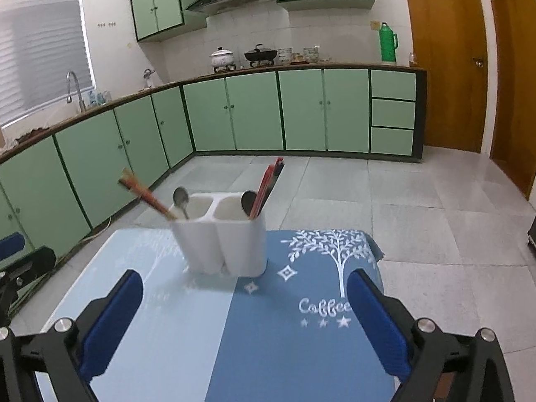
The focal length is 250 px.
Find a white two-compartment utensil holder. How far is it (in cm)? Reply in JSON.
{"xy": [218, 235], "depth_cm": 37.1}
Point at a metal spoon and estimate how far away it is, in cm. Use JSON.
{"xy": [181, 196], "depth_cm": 41.4}
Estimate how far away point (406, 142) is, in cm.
169.3
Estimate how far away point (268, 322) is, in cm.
32.8
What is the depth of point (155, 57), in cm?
246.7
